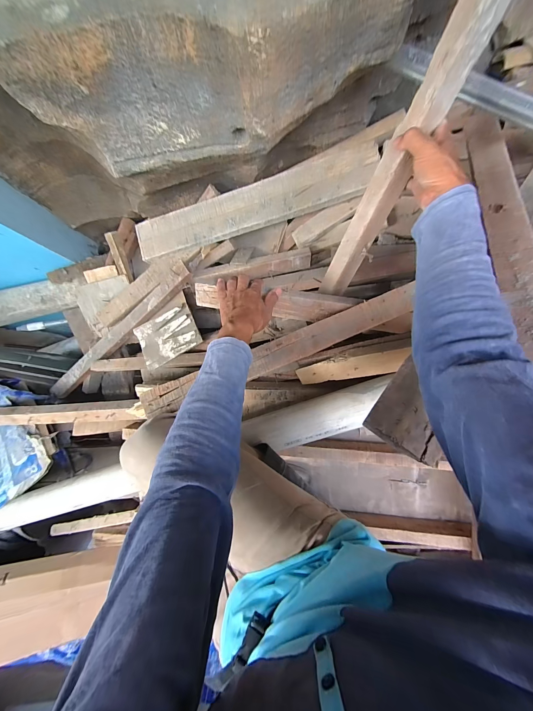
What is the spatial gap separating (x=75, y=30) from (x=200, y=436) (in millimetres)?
594

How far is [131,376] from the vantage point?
111.1cm

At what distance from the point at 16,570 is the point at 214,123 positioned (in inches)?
54.05

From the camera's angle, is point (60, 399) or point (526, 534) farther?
point (60, 399)

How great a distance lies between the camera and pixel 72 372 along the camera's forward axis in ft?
3.375

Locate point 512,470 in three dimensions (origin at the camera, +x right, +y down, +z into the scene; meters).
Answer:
(0.185, 0.087, 0.204)

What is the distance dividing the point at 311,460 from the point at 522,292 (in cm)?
59.4

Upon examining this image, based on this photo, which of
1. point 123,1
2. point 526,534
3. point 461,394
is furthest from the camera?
point 123,1

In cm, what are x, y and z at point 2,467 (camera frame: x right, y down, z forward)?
(-90.5, 38.5, 92.8)

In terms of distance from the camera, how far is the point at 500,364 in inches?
10.70

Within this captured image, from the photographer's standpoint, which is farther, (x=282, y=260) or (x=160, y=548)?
(x=282, y=260)

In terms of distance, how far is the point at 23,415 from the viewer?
2.979 ft

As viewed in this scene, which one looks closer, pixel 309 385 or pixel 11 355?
pixel 309 385

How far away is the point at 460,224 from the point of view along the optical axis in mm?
367

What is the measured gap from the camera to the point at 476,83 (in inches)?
19.95

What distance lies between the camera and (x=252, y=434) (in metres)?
0.608

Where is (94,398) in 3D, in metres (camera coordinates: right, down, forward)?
(-0.706, 0.178, 1.108)

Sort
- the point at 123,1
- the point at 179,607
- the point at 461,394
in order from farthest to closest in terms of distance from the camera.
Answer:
the point at 123,1, the point at 461,394, the point at 179,607

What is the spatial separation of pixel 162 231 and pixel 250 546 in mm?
827

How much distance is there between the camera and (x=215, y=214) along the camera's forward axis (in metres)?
0.780

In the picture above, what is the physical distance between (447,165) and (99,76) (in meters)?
0.563

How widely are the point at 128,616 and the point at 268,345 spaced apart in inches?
15.95

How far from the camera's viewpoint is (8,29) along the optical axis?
0.379 meters
